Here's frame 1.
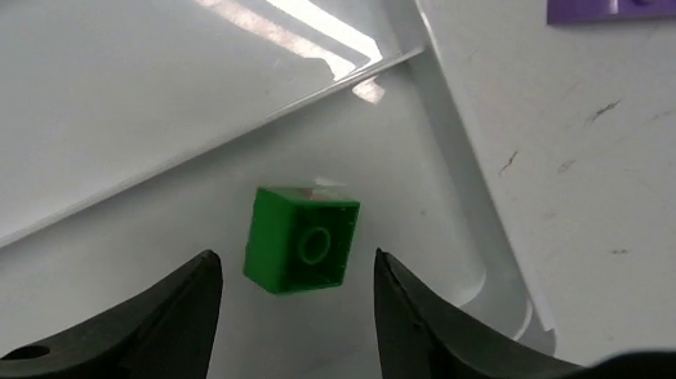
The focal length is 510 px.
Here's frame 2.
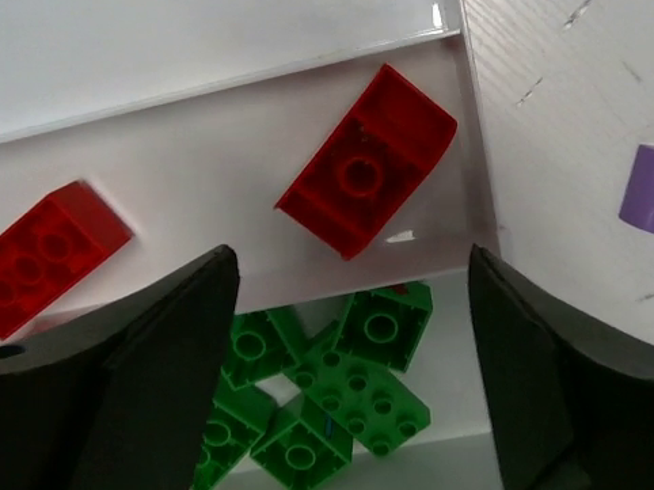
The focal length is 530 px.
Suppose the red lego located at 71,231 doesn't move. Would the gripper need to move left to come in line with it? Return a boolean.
True
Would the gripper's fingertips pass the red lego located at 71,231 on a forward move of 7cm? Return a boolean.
True
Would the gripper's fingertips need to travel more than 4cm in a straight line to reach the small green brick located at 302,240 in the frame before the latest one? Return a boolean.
False
